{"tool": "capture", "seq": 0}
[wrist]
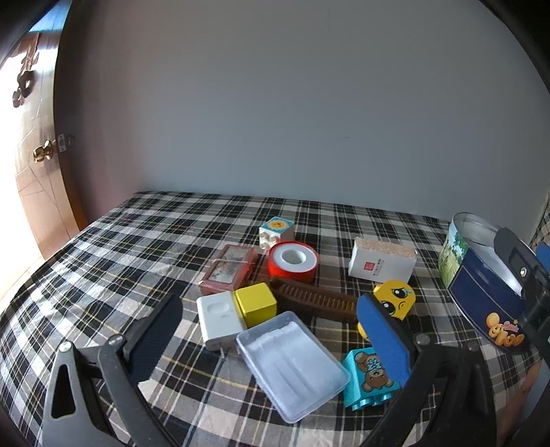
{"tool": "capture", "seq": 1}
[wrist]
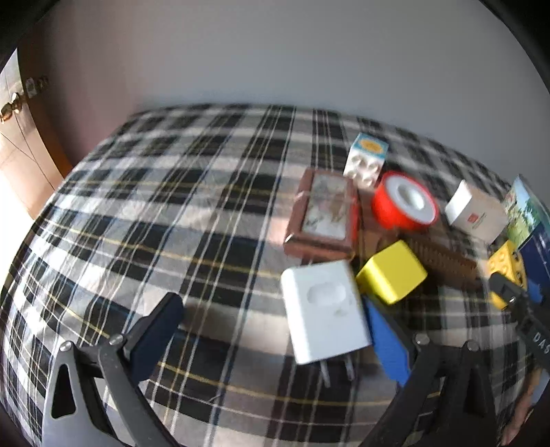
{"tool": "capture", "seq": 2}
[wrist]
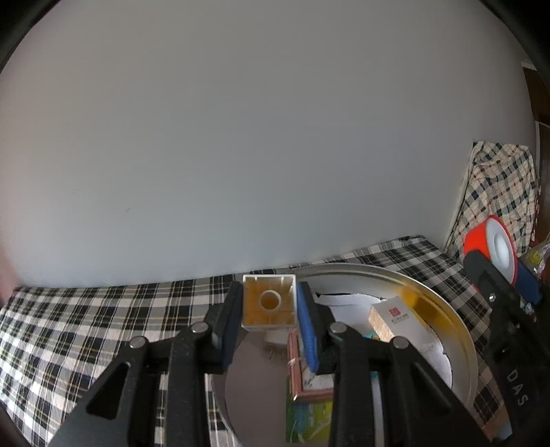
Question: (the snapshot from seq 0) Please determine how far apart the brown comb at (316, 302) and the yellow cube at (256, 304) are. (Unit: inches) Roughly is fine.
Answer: 2 inches

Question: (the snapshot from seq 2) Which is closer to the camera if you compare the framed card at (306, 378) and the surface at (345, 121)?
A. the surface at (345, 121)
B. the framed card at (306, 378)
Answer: B

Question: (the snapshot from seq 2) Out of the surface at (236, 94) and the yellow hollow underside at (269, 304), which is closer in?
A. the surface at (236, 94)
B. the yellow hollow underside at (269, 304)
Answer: B

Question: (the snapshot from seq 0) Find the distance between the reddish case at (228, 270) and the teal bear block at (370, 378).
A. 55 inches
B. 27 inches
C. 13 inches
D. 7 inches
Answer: D

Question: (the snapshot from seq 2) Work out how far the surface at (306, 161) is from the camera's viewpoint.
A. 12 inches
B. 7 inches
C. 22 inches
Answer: A

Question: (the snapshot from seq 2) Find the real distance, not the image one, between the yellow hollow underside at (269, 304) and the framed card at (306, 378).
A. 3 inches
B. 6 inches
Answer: A

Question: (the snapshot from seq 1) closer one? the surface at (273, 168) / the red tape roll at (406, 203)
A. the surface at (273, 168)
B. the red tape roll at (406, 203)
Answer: B

